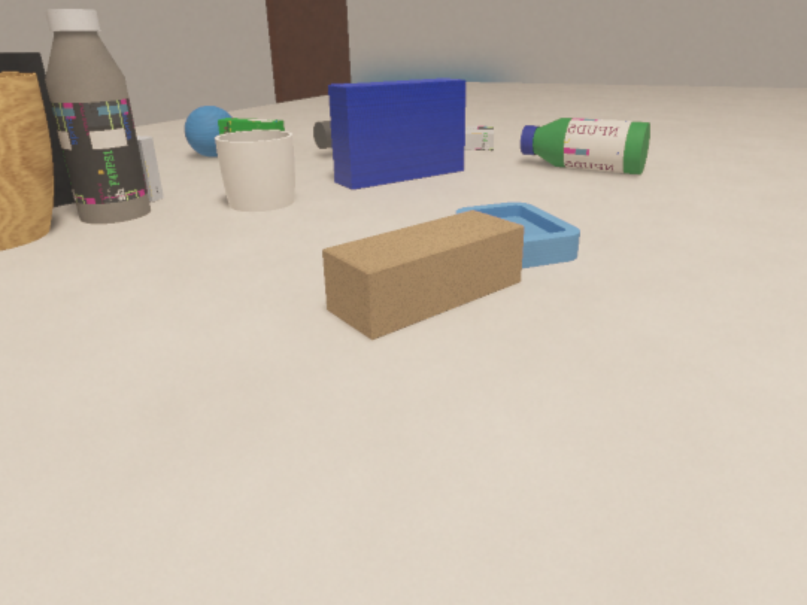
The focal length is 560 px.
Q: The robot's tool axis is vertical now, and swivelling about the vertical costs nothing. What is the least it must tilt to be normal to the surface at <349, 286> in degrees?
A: 90°
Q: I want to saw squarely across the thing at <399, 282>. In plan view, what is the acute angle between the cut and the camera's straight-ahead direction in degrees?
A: 38°
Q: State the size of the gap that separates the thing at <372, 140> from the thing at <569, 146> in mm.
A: 61 millimeters
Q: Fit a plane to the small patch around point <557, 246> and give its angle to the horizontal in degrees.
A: 89°
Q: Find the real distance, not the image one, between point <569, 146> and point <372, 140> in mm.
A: 190 millimeters
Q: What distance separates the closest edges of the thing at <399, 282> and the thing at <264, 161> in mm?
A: 176 millimeters
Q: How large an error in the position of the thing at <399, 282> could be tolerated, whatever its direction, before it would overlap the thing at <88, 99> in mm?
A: 227 millimeters
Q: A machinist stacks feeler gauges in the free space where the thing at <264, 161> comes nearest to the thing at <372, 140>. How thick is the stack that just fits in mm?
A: 49 millimeters
